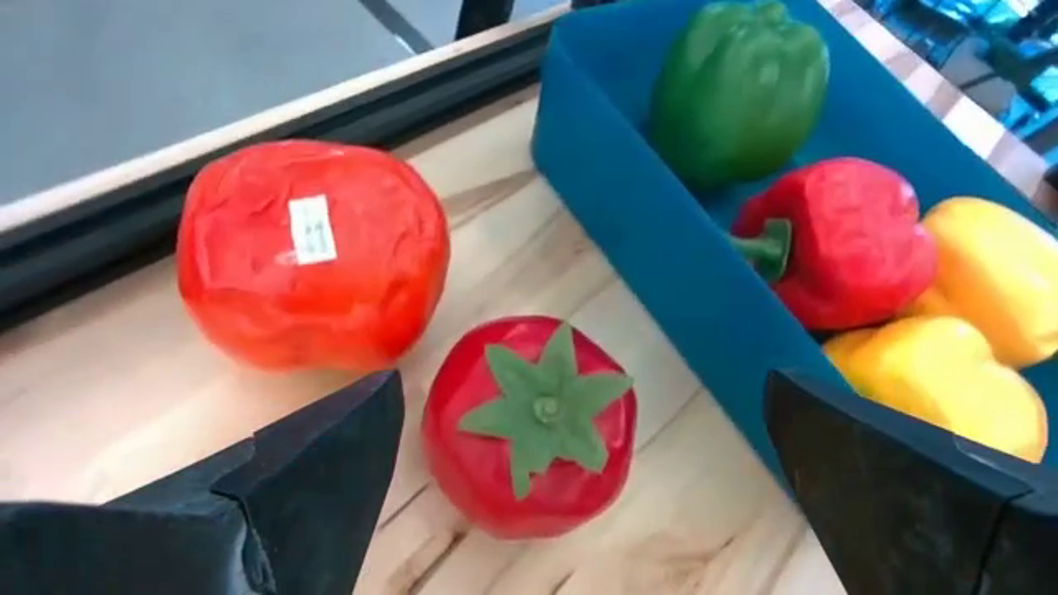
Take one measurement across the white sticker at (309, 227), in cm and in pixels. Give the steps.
Actual size: about 2.0 cm
Endpoints: (305, 197), (316, 264)
Size in the image = sqrt((316 - 305)^2 + (264 - 197)^2) = 68 px
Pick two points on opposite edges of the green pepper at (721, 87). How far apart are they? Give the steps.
Actual size: about 7.4 cm
Endpoints: (670, 54), (804, 140)
Size in the image = sqrt((804 - 670)^2 + (140 - 54)^2) = 159 px
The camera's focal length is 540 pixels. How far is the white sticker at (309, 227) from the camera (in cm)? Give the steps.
Distance from the camera = focal length * actual size / size in the image = 540 * 2.0 / 68 = 15.9 cm
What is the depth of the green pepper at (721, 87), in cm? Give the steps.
Distance from the camera = focal length * actual size / size in the image = 540 * 7.4 / 159 = 25.1 cm
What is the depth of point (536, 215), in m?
0.254
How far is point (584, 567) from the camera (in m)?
0.189
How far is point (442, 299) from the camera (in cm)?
22.0
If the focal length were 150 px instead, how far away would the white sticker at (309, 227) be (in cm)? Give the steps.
Distance from the camera = focal length * actual size / size in the image = 150 * 2.0 / 68 = 4.4 cm
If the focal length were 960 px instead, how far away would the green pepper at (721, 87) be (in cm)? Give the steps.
Distance from the camera = focal length * actual size / size in the image = 960 * 7.4 / 159 = 44.7 cm
